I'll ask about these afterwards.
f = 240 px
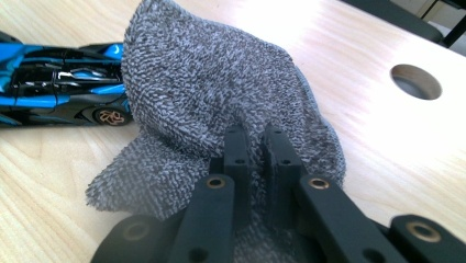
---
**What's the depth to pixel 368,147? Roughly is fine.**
0.18 m

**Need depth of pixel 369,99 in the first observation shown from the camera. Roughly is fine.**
0.21 m

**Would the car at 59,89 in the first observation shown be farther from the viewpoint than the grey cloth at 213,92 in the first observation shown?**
Yep

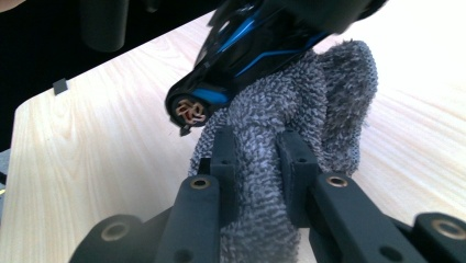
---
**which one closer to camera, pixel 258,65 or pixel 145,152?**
Pixel 258,65

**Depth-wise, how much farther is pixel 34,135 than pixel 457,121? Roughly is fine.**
0.12 m

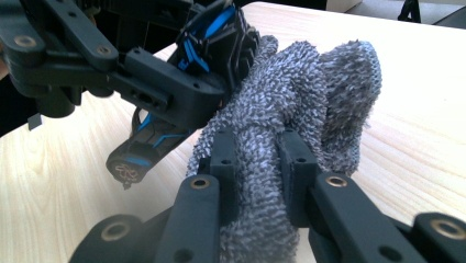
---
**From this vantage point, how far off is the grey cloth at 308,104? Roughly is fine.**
0.09 m

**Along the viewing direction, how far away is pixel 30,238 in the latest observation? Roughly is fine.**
0.24 m

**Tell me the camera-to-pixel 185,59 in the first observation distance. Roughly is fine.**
0.13 m

